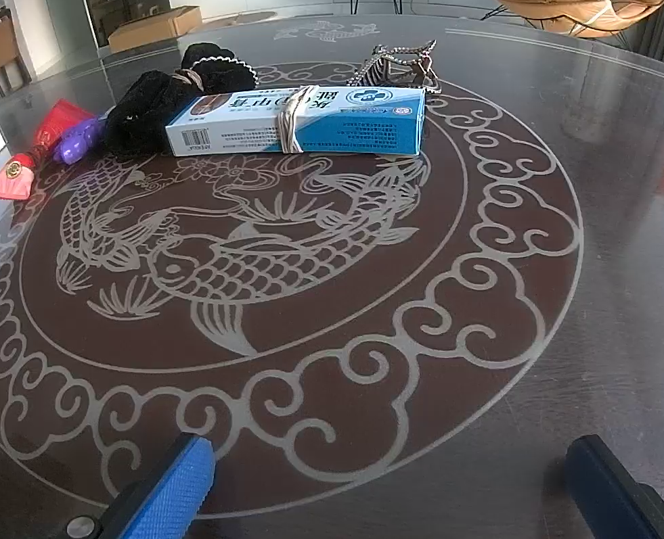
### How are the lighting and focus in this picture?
Daylight reflects off the glossy table, and the picture is fairly clear but a little soft.

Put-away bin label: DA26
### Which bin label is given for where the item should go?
Bin DA26

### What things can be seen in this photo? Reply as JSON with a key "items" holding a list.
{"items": ["dark table with a fish and scroll pattern", "blue and white box with a band around it", "black fabric bundle", "purple wrapped item", "red wrapped items", "silver metallic openwork object", "brown cardboard box", "gripper fingers"]}

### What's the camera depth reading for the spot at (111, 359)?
around 5.7 in

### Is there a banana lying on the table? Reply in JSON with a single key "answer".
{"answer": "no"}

